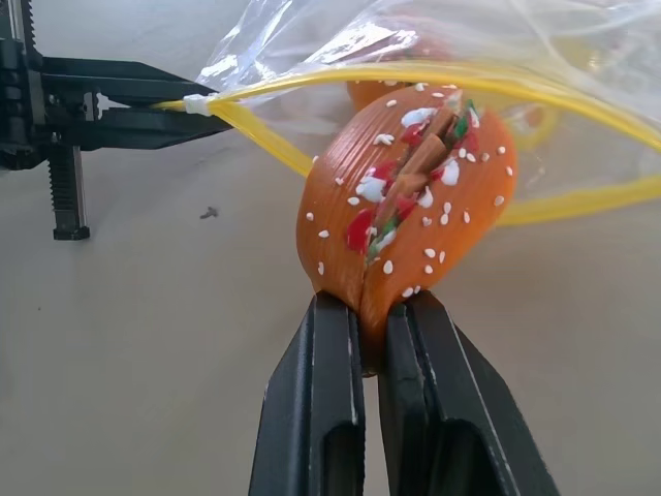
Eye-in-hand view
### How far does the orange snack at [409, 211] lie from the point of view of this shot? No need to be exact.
Approximately 8 cm.

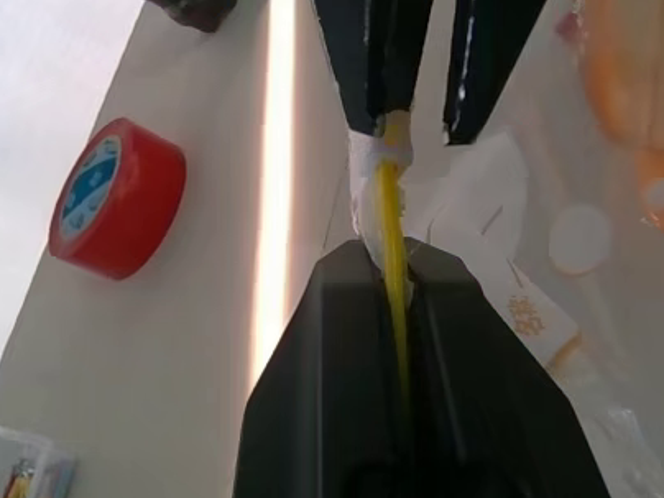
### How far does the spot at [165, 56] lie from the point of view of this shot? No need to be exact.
Approximately 59 cm.

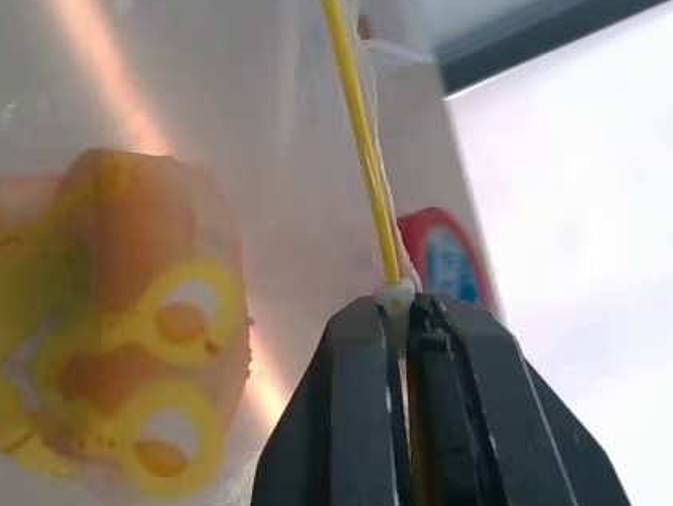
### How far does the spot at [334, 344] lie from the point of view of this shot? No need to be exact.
Approximately 8 cm.

